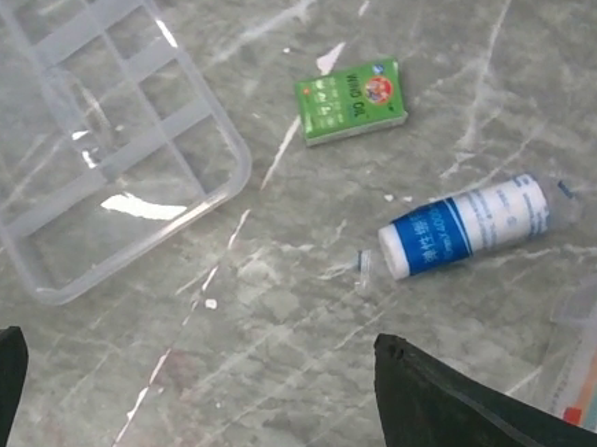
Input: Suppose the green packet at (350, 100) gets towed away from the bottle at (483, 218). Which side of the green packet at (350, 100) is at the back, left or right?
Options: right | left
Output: right
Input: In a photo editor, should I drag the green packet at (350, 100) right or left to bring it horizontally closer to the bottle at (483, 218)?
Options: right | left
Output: right
